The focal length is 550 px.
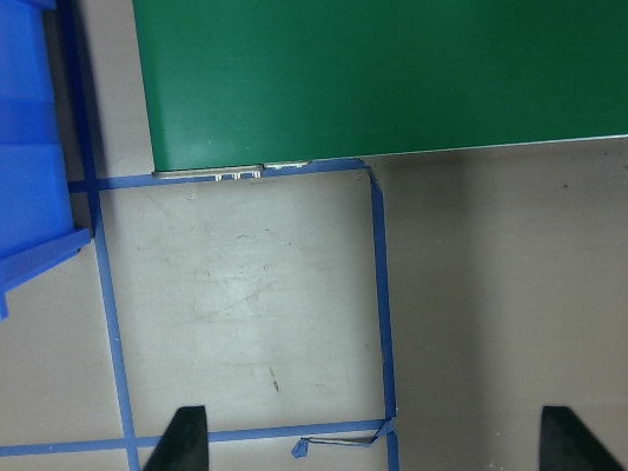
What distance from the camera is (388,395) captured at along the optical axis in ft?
1.634

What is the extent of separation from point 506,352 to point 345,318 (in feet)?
0.484

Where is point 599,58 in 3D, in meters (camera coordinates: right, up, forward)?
(0.198, 0.124, 0.369)

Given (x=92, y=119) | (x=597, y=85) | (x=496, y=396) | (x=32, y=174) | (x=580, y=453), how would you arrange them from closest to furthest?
(x=580, y=453)
(x=597, y=85)
(x=32, y=174)
(x=92, y=119)
(x=496, y=396)

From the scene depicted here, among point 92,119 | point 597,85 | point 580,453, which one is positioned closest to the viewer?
point 580,453

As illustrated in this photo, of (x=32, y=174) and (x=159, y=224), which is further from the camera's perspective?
(x=159, y=224)

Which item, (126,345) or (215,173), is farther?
(126,345)

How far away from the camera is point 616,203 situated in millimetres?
458

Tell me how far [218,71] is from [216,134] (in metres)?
0.044

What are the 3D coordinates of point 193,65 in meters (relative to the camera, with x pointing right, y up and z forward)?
(-0.083, 0.118, 0.380)

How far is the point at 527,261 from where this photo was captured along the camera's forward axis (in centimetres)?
47.0

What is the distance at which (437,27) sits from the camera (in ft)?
1.212

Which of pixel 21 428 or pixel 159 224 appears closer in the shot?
pixel 159 224

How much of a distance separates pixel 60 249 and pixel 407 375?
309 millimetres

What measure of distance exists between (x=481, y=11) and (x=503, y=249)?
0.201m

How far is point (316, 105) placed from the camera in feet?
1.252

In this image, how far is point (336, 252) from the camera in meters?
0.474

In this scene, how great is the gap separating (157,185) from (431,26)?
256mm

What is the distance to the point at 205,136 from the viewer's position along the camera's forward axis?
1.274ft

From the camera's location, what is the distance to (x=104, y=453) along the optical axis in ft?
1.700

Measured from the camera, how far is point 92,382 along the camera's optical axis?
505 millimetres

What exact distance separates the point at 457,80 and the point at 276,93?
12.7cm

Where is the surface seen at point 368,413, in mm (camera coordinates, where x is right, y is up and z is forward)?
(50, -163, 502)
